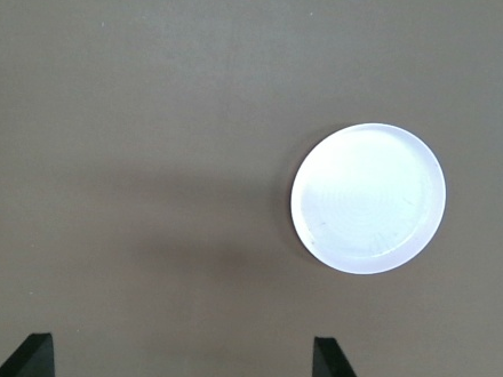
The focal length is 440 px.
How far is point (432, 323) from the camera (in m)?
0.579
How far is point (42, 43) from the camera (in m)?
0.519
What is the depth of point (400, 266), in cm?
56.4
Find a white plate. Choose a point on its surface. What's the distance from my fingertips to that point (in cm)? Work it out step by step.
Where the fingertips would meet: at (187, 347), depth: about 16.4 cm
White plate: at (367, 202), depth: about 54.4 cm
Forward = object depth - fingertip depth = 54.4 - 16.4 = 38.0 cm
Right of the fingertips: about 19.7 cm
Down from the fingertips: about -4.0 cm
Total distance = sqrt(forward^2 + right^2 + down^2) = sqrt(38.0^2 + 19.7^2 + (-4.0)^2) = 43.0 cm
